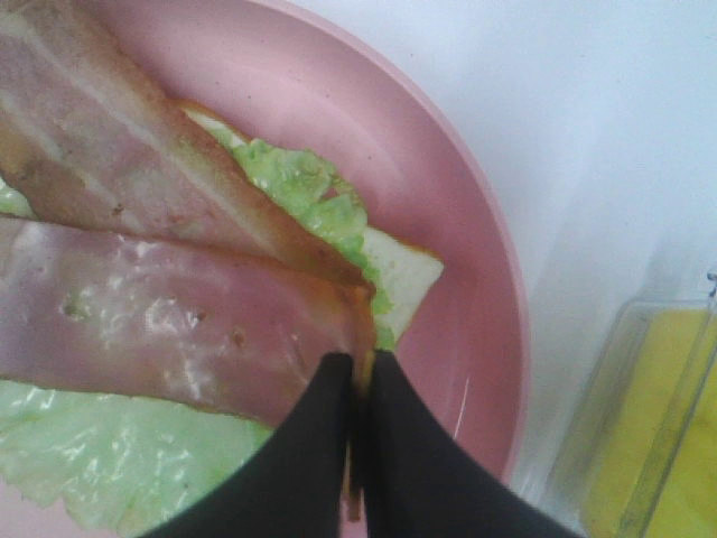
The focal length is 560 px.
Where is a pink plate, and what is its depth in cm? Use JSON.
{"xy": [297, 83], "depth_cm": 17.6}
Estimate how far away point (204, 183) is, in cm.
15.0
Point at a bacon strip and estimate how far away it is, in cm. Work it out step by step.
Position in the image: (110, 313)
Edge pixels: (166, 398), (191, 247)
Size in pixels = √((191 - 166)² + (398 - 247)²) = 153 px
Actual size ≈ 3.8 cm
Distance from the camera = focal length × actual size / size in pixels = 560 × 3.8 / 153 = 13.9 cm
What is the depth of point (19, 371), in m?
0.14
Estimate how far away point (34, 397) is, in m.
0.14
